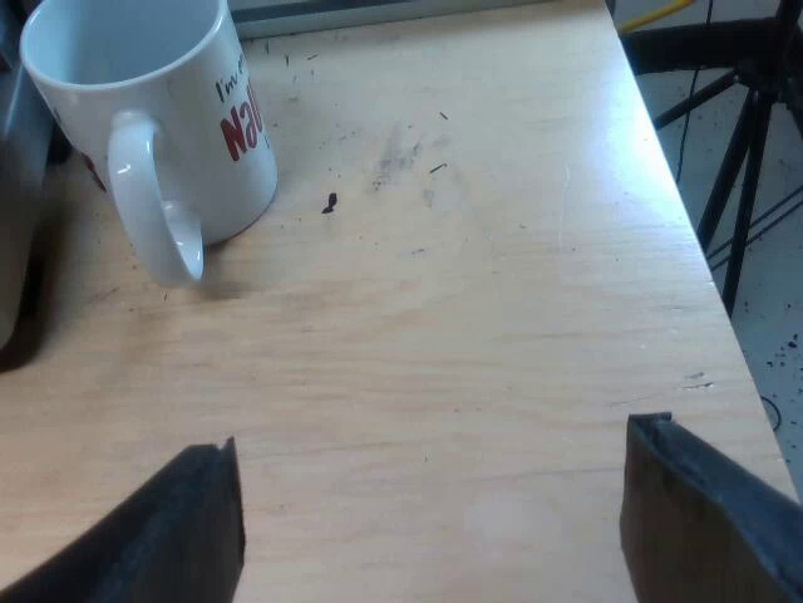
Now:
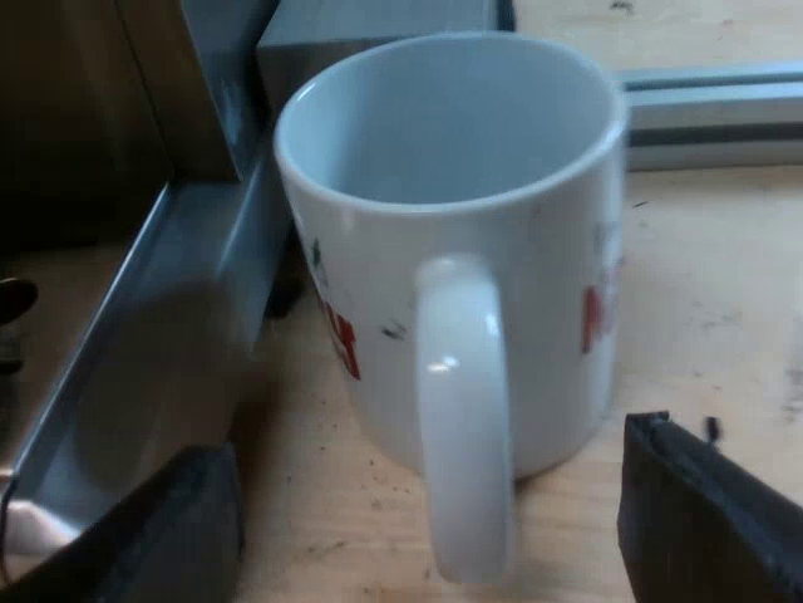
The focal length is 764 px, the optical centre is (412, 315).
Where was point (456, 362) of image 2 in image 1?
[130, 167]
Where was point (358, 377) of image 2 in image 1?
[105, 190]
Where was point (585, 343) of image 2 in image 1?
[234, 154]
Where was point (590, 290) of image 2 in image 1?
[225, 122]
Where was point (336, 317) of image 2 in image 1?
[81, 153]
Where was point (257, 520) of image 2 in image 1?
[62, 285]
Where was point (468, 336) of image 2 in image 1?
[135, 153]
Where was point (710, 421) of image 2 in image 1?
[332, 195]
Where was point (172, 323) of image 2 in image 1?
out of view
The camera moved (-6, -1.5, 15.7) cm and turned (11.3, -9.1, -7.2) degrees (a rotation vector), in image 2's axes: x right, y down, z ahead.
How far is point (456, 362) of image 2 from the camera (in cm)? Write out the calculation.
Same point in image 1: (130, 167)
Lens distortion: small
Without the rotation = (130, 167) rotated by (-11.3, 9.1, 7.2) degrees = (276, 298)
Shift in x = 276 − 456 = -180 px
Pixels from centre = 276 − 412 = -136 px
Depth = (focal length × move right − pixels from centre × move ahead) ÷ shift = (764 × (-6) − (-136) × 15.7) ÷ (-180) = (-4584 − (-2135.2)) ÷ (-180) = -2448.8 ÷ (-180) = 13.6 cm
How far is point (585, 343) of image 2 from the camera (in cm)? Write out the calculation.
Same point in image 1: (234, 154)
Lens distortion: small
Without the rotation = (234, 154) rotated by (-11.3, 9.1, 7.2) degrees = (372, 296)
Shift in x = 372 − 585 = -213 px
Pixels from centre = 372 − 412 = -40 px
Depth = (focal length × move right − pixels from centre × move ahead) ÷ shift = (764 × (-6) − (-40) × 15.7) ÷ (-213) = (-4584 − (-628)) ÷ (-213) = -3956 ÷ (-213) = 18.6 cm
